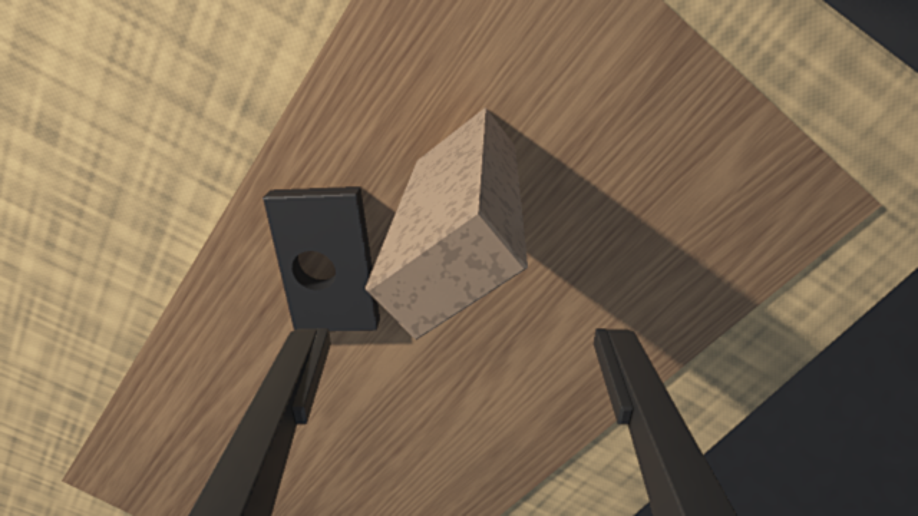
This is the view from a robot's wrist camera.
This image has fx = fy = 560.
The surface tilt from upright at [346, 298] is 90°.
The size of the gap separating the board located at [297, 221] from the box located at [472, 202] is 28mm.
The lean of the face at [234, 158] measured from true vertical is 90°.
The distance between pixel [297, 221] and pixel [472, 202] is 128mm.
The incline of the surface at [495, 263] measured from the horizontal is 0°.
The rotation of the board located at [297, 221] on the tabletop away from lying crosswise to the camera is 86°.
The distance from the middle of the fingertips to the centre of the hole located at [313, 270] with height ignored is 89mm.
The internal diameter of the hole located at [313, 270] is 20mm.
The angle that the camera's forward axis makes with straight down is 27°.
